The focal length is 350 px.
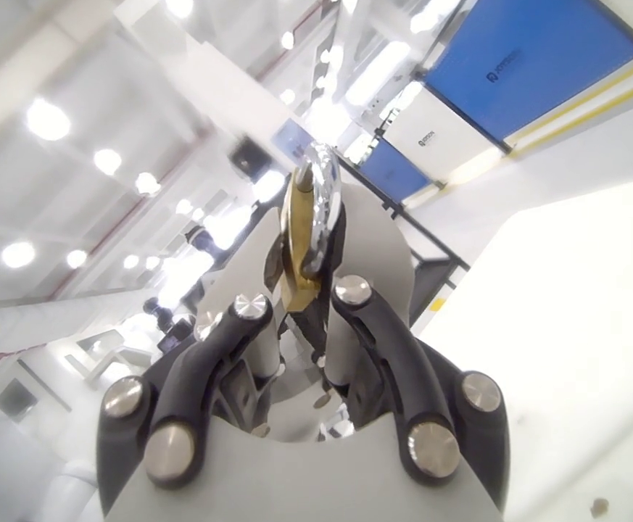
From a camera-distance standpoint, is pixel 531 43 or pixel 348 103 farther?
pixel 348 103

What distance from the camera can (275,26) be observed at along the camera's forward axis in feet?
16.620

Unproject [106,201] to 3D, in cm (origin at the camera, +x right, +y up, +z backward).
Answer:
(-325.7, 90.5, -523.3)

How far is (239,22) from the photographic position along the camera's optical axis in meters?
4.466

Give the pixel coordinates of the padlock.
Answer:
(294, 252)

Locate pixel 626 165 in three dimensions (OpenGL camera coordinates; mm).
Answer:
(1397, 419, -1463)

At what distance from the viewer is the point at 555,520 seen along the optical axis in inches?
10.16

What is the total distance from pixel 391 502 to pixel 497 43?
291.3cm

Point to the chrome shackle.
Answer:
[323,188]

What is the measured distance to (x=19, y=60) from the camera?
285.7 centimetres

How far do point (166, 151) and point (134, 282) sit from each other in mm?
2743

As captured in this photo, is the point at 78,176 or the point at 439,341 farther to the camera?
the point at 78,176

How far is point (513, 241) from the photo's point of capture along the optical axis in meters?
0.584

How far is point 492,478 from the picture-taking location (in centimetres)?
7.0

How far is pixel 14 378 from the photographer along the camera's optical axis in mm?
5068

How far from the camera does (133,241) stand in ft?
20.028

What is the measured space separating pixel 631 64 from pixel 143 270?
23.643 feet

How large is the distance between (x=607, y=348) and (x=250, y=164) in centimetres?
387.6

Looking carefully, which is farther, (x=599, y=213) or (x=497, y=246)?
(x=497, y=246)
